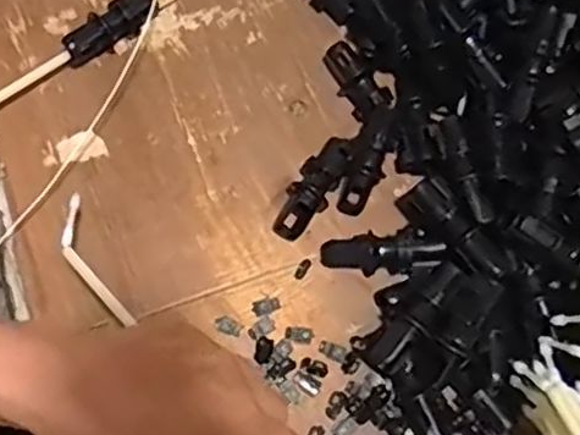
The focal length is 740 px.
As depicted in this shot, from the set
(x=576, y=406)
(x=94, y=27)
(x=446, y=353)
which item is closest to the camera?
(x=576, y=406)

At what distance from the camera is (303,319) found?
42.7 cm

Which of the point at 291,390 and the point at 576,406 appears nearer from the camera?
the point at 576,406

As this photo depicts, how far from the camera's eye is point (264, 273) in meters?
0.433

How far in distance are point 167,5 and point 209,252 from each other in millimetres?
166

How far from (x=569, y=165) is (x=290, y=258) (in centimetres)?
16.0

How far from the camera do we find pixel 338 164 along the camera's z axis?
44.4 cm

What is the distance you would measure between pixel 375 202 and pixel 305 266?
0.205 ft

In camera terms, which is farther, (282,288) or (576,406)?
(282,288)

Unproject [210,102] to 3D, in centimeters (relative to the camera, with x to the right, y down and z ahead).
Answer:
(-5.0, -7.3, 45.9)

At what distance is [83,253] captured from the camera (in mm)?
419

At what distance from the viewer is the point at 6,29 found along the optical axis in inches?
17.56

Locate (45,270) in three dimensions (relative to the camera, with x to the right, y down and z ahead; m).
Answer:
(-0.141, 0.031, 0.417)

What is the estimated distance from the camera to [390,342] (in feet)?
1.319

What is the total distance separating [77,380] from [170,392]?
0.129 feet

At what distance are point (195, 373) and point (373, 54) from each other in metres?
0.246

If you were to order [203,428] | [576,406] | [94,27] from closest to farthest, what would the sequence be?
1. [203,428]
2. [576,406]
3. [94,27]

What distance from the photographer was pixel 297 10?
0.488 meters

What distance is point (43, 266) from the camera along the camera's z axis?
16.41 inches

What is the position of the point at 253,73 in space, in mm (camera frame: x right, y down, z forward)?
(-24, -92, 469)

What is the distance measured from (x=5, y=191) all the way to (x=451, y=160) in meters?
0.259

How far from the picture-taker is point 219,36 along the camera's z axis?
0.471 metres

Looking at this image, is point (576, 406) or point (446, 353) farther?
point (446, 353)
